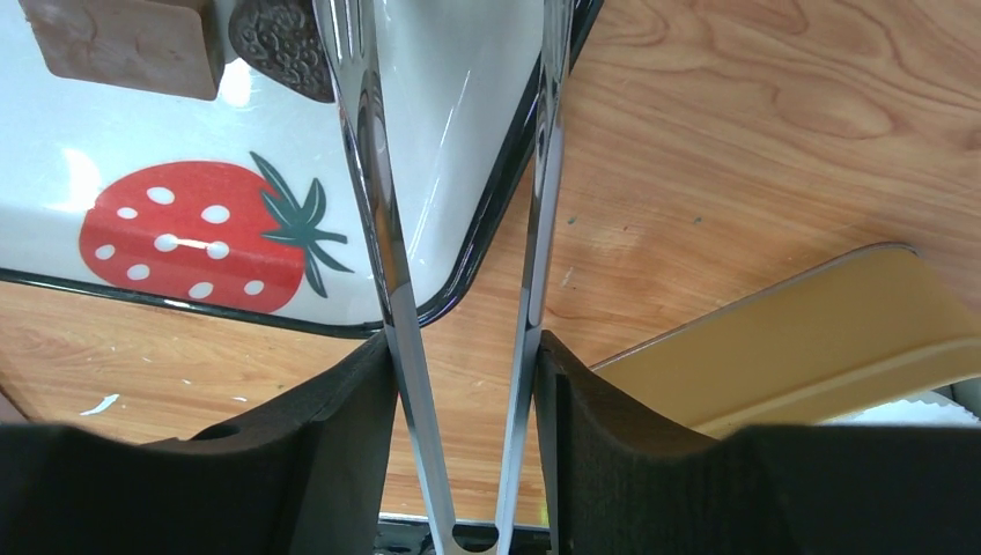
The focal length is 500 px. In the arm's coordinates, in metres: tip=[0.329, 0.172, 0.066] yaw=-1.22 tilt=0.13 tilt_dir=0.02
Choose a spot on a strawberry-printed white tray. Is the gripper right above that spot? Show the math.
Strawberry-printed white tray: at (178, 207)
Spot straight below the gripper: (465, 276)
Gap right in the picture ~ -0.093 m
Gap up in the picture ~ 0.021 m
Picture right, in the arm's axes = (cos(yaw), sin(yaw)) = (cos(-1.22), sin(-1.22)) = (0.344, -0.939)
Picture up, in the arm's axes = (-sin(yaw), cos(yaw)) = (0.939, 0.344)
Move = gap right * picture right + gap up * picture up = -0.093 * (0.344, -0.939) + 0.021 * (0.939, 0.344) = (-0.012, 0.095) m
Goal = tip + move = (0.329, 0.172) + (-0.012, 0.095) = (0.317, 0.267) m
Length of the move = sqrt((-0.012)**2 + 0.095**2) = 0.096 m
Lined up (within 0.02 m)? 0.096 >= 0.02, so no
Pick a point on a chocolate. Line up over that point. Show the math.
Chocolate: at (141, 45)
Spot straight below the gripper: (465, 276)
Gap right in the picture ~ -0.070 m
Gap up in the picture ~ 0.078 m
Picture right, in the arm's axes = (cos(yaw), sin(yaw)) = (cos(-1.22), sin(-1.22)) = (0.344, -0.939)
Picture up, in the arm's axes = (-sin(yaw), cos(yaw)) = (0.939, 0.344)
Move = gap right * picture right + gap up * picture up = -0.070 * (0.344, -0.939) + 0.078 * (0.939, 0.344) = (0.049, 0.093) m
Goal = tip + move = (0.329, 0.172) + (0.049, 0.093) = (0.378, 0.265) m
Length of the move = sqrt(0.049**2 + 0.093**2) = 0.105 m
Lined up already (within 0.02 m)? 0.105 >= 0.02, so no
